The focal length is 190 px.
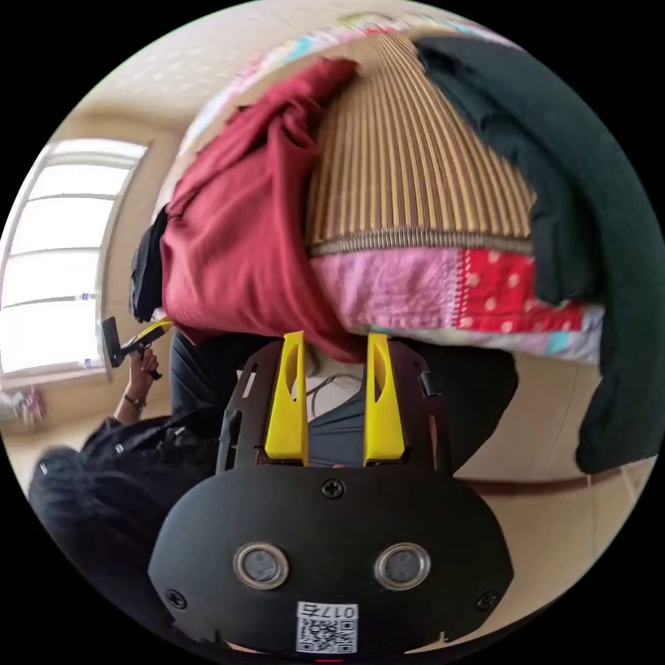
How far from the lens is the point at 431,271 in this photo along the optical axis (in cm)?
12.0

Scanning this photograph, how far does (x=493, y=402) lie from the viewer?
6.74 inches

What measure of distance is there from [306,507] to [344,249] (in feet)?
0.522

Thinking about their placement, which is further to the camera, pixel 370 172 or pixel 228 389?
pixel 228 389

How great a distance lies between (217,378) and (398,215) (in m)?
0.553

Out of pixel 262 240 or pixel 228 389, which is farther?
pixel 228 389

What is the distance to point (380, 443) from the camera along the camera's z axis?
0.062m

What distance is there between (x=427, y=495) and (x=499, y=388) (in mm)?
212

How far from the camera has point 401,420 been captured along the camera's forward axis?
0.068m

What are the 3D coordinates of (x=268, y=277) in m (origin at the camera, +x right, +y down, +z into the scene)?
(-0.067, -0.065, 0.189)

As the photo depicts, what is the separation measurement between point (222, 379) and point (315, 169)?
0.534m

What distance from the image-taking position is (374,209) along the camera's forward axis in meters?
0.129

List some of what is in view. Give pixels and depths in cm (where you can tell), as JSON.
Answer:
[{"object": "red long sleeve", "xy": [235, 242], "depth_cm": 21.1}, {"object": "dark garment", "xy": [574, 172]}]

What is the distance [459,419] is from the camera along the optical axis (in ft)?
0.571

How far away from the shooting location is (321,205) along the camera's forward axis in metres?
0.155

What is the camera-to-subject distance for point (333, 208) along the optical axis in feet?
0.486

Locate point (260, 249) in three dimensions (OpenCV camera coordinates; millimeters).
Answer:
(-79, -99, 190)
